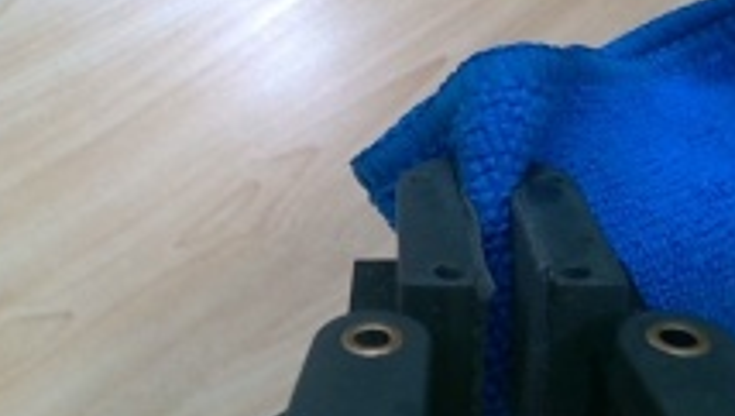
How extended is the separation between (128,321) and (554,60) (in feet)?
0.551

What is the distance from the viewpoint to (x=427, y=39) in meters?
0.315

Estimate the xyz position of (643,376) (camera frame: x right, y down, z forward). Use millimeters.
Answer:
(23, 14, 62)

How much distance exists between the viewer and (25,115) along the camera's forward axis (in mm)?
293

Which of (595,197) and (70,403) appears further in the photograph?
(70,403)

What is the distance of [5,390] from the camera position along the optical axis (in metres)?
0.219

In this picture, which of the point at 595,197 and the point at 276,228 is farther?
the point at 276,228

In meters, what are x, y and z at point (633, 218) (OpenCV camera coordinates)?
(0.037, 0.001, 0.103)

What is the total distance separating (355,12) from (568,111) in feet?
0.760

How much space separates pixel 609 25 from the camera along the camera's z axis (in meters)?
0.318

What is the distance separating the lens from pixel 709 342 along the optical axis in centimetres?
6.6

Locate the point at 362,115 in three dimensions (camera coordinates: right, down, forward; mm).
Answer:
(-2, -36, 287)

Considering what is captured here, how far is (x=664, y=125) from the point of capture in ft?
0.380

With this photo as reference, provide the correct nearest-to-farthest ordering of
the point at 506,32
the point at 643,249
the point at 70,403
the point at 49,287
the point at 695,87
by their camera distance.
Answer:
the point at 643,249
the point at 695,87
the point at 70,403
the point at 49,287
the point at 506,32

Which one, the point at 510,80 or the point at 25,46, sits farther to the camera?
the point at 25,46

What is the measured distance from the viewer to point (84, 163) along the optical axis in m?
0.275

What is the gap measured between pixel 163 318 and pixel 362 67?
5.17 inches

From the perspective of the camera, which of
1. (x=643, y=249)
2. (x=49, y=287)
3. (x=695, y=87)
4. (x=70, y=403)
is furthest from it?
(x=49, y=287)

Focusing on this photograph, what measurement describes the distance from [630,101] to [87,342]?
176 mm

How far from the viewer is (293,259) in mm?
244

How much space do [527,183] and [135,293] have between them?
6.70 inches

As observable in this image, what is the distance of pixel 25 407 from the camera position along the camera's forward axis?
0.706 feet
